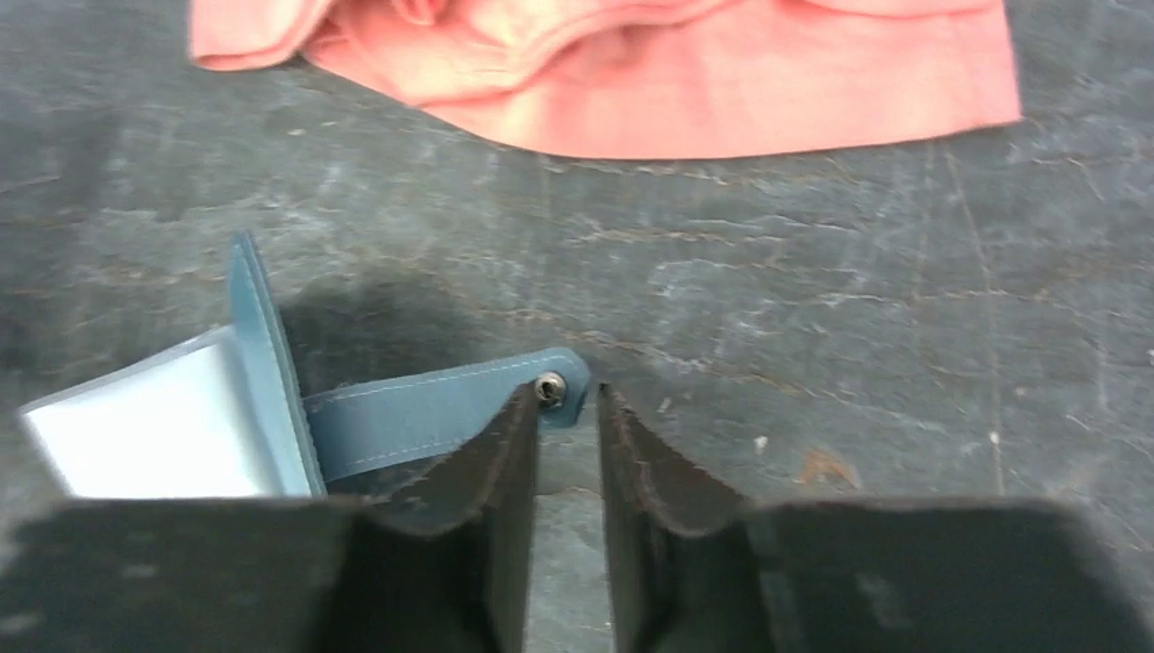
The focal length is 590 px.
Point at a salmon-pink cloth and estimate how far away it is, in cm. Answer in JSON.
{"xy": [570, 78], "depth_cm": 18.1}
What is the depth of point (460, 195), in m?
0.197
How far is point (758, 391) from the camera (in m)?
0.190
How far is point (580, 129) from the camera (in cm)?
18.7
